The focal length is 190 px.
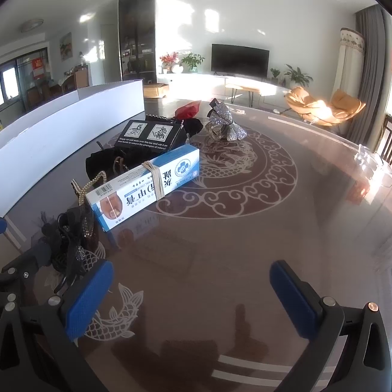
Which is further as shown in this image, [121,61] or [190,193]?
[121,61]

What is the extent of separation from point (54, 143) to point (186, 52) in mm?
3178

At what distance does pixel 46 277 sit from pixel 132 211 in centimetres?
12.5

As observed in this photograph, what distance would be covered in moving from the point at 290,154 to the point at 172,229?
280 mm

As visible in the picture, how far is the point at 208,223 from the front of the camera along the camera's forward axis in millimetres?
197

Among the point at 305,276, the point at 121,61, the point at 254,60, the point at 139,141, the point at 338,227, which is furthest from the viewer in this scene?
the point at 121,61

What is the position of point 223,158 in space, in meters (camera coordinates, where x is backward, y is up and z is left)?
(-0.297, 0.061, -0.046)

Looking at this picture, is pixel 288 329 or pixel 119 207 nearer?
pixel 288 329

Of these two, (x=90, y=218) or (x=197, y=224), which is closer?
(x=90, y=218)

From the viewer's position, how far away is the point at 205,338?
0.11m

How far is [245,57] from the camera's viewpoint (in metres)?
2.17

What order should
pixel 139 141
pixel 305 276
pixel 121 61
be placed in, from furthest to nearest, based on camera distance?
pixel 121 61
pixel 139 141
pixel 305 276

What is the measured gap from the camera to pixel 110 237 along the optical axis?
0.583ft

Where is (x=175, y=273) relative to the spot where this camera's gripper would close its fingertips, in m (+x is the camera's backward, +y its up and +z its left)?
(-0.026, -0.024, 0.015)

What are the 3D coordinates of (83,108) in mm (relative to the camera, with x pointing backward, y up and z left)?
(-303, 186, 230)

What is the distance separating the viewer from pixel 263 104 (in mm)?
2402

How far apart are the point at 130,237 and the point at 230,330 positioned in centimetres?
13.1

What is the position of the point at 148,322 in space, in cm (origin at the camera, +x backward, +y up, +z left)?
(-11.8, -9.9, 3.7)

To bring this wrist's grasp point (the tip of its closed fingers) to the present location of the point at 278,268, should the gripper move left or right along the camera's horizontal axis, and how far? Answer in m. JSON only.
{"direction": "right", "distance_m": 0.050}

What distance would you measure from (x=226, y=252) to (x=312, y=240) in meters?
0.11

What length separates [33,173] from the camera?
0.24m

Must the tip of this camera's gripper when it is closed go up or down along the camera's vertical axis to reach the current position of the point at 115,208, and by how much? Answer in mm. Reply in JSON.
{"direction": "up", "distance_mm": 32}

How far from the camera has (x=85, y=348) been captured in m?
0.09

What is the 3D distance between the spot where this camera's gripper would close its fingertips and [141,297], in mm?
58

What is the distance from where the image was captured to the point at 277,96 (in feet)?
7.41

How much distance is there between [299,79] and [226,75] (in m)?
1.13

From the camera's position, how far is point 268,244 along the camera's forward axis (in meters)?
0.18
